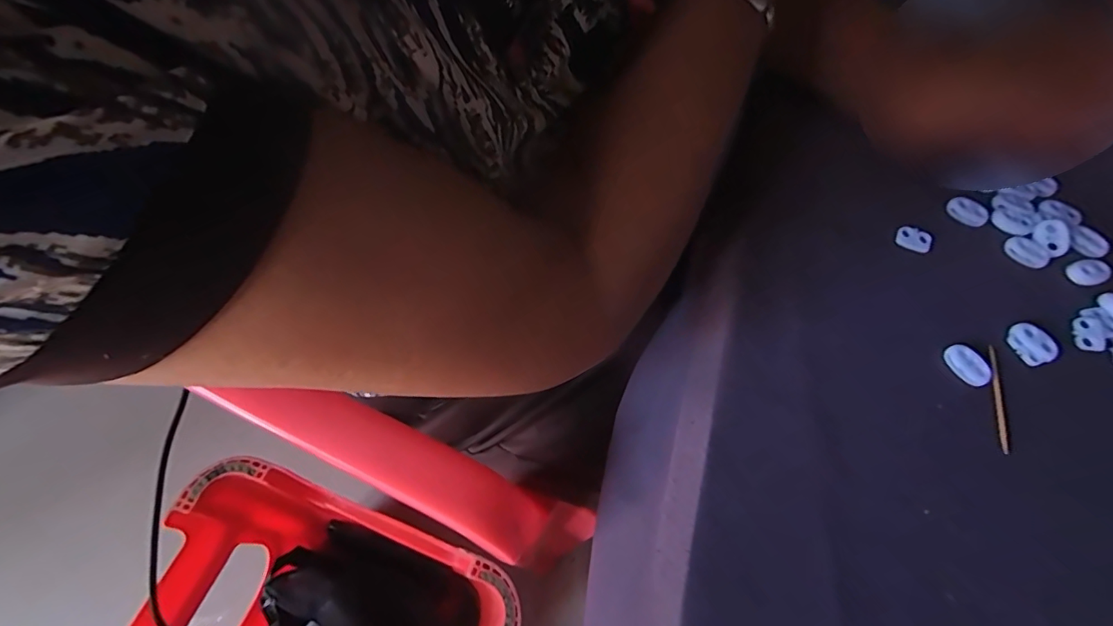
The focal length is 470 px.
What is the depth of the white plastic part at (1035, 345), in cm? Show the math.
Opposite edges: (1015, 324), (1049, 362)
Actual size ≈ 2.7 cm
Size in pixels = sqrt((1049 - 1015)^2 + (362 - 324)^2) = 51 px
Distance from the camera = focal length * actual size / size in pixels = 470 * 2.7 / 51 = 24.9 cm
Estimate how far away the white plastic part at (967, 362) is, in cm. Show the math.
Opposite edges: (949, 346), (987, 384)
Actual size ≈ 2.8 cm
Size in pixels = sqrt((987 - 949)^2 + (384 - 346)^2) = 54 px
Distance from the camera = focal length * actual size / size in pixels = 470 * 2.8 / 54 = 24.4 cm
